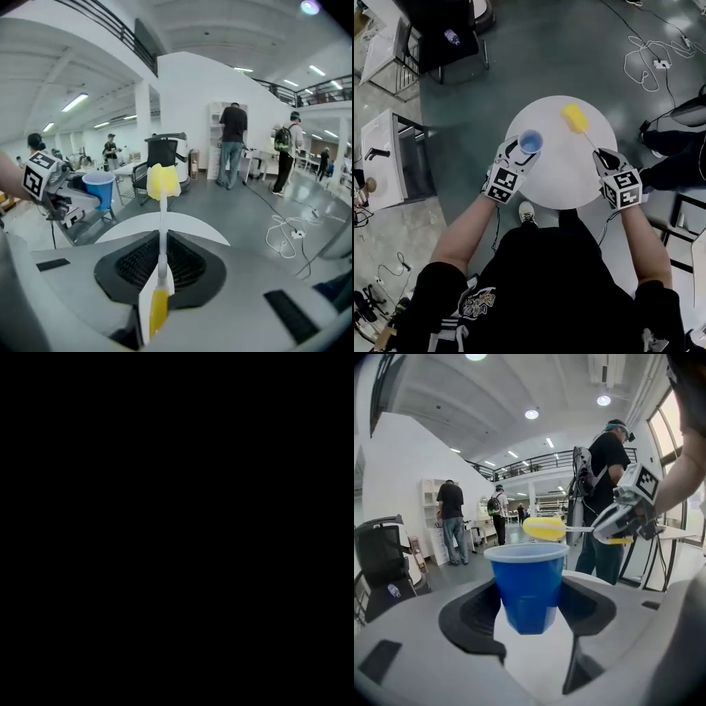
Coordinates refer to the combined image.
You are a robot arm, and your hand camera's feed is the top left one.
**Question:** Who is nearer to the camera, the surface at (164,116) or the surface at (189,214)? Answer in a sentence.
**Answer:** That's the surface at (189,214).

**Question:** In this picture, how far from the camera is the surface at (107,125)? Tell me briefly.
**Answer:** Maybe 4.63 m.

**Question:** What distance is the surface at (204,163) from the camera at? Answer in a sentence.
**Answer:** It's 2.92 m away.

**Question:** At what distance from the camera does the surface at (244,216) appear? Tell me briefly.
**Answer:** 1.33 m, roughly.

